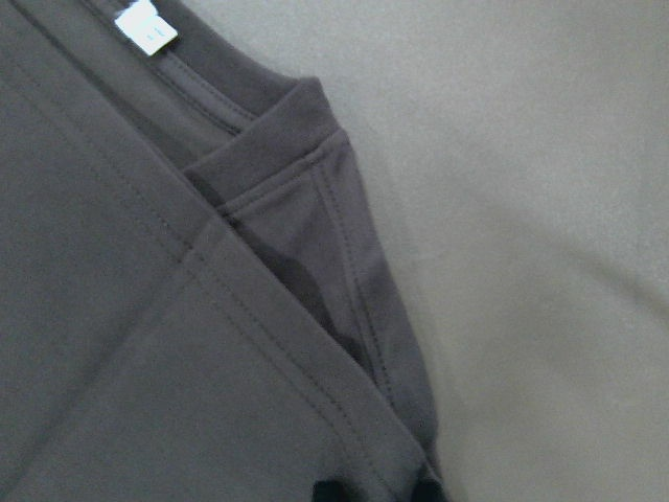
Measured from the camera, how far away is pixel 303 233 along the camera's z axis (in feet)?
0.495

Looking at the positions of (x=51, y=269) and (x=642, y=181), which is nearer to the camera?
(x=642, y=181)

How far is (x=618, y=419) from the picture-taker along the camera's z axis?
140 millimetres

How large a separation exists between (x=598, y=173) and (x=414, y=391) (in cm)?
8.4

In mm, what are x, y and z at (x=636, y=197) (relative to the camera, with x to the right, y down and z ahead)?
(87, -15, 140)

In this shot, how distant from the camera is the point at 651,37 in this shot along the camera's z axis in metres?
0.140

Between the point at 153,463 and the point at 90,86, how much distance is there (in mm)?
126

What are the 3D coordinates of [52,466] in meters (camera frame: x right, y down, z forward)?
(-0.095, 0.073, 0.162)

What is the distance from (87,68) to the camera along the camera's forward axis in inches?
6.32

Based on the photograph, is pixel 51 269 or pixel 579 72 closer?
pixel 579 72

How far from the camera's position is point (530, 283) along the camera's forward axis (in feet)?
0.471

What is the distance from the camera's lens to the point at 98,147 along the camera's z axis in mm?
160

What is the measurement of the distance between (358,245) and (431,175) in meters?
0.031

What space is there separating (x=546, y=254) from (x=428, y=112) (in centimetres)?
5.5

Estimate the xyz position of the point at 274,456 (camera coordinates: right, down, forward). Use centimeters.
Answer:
(-1.9, 6.4, 14.9)

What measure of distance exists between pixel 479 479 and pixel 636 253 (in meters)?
0.081

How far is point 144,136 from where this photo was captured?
0.517 feet

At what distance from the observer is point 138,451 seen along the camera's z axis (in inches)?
6.19

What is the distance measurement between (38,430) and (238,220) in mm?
100

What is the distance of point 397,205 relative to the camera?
14.9 centimetres

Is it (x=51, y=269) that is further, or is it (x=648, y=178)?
(x=51, y=269)
